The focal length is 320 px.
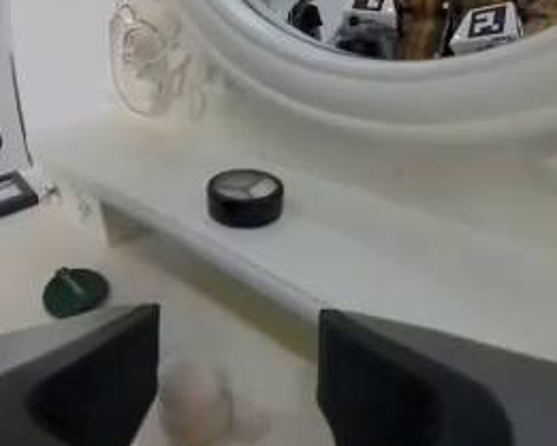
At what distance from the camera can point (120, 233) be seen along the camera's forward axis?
304mm

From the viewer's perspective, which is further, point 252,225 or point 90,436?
point 252,225

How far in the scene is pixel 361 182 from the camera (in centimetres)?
23.8

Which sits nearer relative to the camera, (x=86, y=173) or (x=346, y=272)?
(x=346, y=272)

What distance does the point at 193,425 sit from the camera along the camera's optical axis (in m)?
0.161

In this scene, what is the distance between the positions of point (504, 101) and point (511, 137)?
0.022 m

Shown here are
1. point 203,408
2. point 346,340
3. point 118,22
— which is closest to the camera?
point 346,340

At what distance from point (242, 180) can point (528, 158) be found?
0.577 ft

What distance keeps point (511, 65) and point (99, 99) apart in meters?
0.501

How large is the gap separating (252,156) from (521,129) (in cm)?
20.9

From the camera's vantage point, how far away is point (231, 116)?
0.283 metres

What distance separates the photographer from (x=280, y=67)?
0.213m

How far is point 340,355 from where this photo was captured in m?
0.089

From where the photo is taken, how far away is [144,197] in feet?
0.708

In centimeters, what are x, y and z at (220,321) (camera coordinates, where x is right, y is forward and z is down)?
(-4.3, 24.8, 7.7)

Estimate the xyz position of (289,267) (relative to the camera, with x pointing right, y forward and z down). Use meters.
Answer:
(0.006, 0.167, 0.023)

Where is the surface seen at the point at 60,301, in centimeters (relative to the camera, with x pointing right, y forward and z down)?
(-17.2, 22.8, 7.1)

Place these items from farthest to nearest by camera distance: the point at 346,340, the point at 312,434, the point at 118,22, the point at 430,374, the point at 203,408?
the point at 118,22
the point at 312,434
the point at 203,408
the point at 346,340
the point at 430,374

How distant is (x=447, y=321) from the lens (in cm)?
13.9

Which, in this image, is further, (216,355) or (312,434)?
(216,355)

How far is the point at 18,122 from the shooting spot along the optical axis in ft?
2.994

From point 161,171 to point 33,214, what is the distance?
222 millimetres
